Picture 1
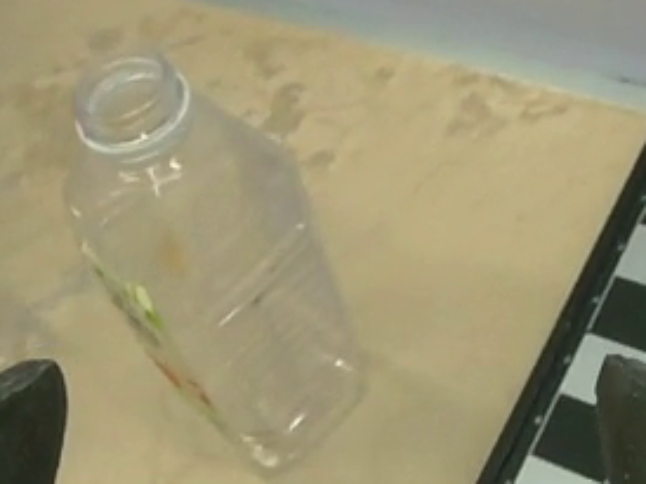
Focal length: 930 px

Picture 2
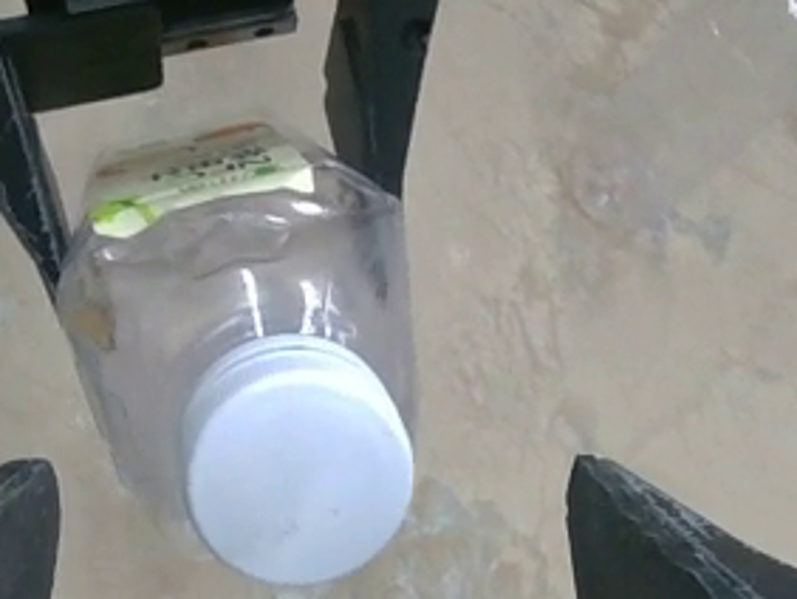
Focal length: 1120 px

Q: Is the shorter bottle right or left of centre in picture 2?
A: left
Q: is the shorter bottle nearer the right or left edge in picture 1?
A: left
